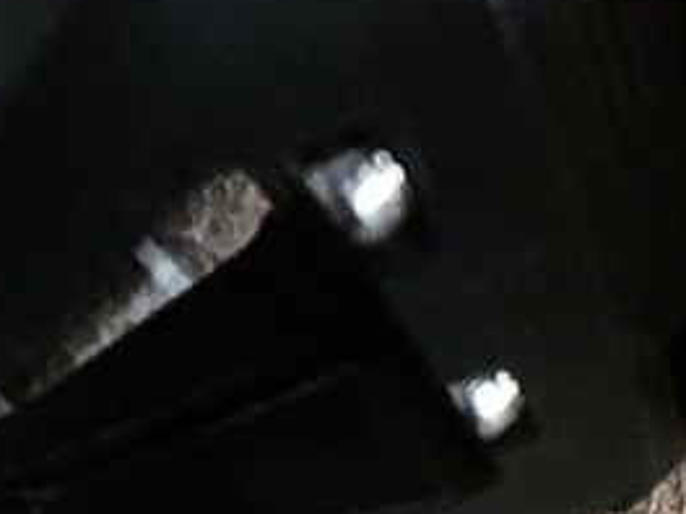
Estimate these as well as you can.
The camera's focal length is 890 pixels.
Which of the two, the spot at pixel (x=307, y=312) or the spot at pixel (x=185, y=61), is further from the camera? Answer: the spot at pixel (x=307, y=312)
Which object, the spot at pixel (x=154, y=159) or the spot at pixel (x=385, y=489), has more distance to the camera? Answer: the spot at pixel (x=385, y=489)
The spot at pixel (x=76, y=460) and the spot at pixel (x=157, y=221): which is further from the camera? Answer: the spot at pixel (x=76, y=460)
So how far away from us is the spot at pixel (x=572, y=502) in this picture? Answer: around 6.7 cm
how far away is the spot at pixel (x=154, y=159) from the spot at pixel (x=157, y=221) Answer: around 0.4 cm
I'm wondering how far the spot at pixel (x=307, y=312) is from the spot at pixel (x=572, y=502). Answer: around 2.7 cm
